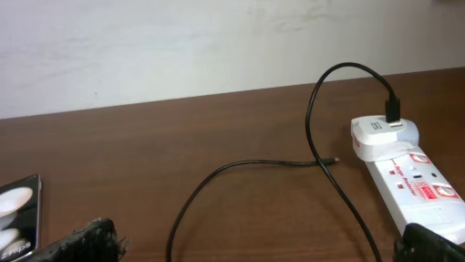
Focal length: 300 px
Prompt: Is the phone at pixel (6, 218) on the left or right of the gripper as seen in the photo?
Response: It's left for the phone at pixel (6, 218).

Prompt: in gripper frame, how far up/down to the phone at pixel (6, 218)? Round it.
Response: The gripper should go 18 centimeters down.

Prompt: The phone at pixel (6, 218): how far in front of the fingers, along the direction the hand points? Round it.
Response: The phone at pixel (6, 218): 20 centimeters.

